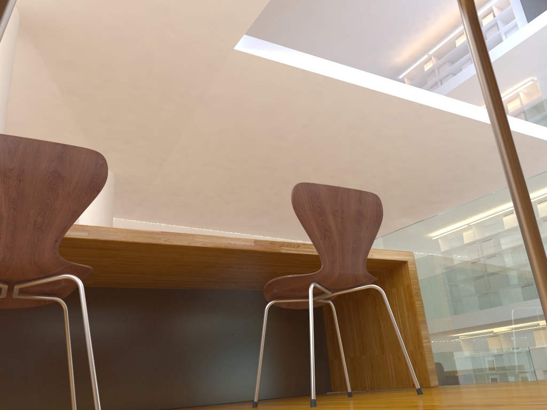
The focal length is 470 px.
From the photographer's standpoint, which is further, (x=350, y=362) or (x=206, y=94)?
(x=206, y=94)

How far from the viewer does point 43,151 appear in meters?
1.19

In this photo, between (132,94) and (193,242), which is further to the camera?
(132,94)

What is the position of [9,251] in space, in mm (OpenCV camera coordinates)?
(-617, 108, 1108)

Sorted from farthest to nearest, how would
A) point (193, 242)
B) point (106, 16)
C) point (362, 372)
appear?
point (106, 16) → point (362, 372) → point (193, 242)

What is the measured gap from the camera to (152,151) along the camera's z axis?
6174mm

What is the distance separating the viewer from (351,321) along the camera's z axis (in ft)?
8.33

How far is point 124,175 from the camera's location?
264 inches

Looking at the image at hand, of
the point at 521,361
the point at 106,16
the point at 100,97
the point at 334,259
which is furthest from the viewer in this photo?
the point at 100,97

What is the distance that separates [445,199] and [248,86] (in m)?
4.50

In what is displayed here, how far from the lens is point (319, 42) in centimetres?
1032

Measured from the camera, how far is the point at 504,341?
1.92 meters

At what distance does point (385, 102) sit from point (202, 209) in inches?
149

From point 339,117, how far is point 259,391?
3968 millimetres

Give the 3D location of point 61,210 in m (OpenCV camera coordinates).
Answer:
(-0.53, 0.01, 1.18)

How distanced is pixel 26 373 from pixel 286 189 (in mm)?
5778

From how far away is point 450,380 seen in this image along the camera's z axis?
6.87 ft

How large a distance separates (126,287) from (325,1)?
27.2ft

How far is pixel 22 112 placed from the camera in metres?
5.16

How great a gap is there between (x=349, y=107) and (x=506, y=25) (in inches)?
215

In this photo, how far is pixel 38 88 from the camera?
4798 mm

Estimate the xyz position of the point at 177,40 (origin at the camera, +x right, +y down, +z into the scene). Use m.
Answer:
(-0.89, -1.53, 4.41)

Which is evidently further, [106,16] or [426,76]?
[426,76]
